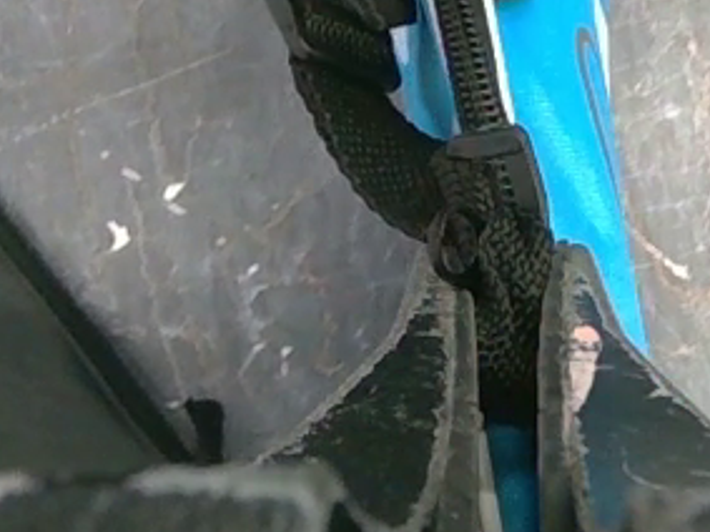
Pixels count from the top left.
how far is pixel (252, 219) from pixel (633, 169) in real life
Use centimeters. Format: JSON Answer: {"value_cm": 13.7}
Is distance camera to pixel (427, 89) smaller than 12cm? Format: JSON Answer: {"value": false}
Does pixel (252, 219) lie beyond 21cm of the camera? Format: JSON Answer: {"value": true}
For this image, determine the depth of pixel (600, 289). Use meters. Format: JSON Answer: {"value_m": 0.123}
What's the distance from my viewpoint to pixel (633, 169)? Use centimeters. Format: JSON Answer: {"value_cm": 36.8}
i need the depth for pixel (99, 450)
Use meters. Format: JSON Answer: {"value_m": 0.380}
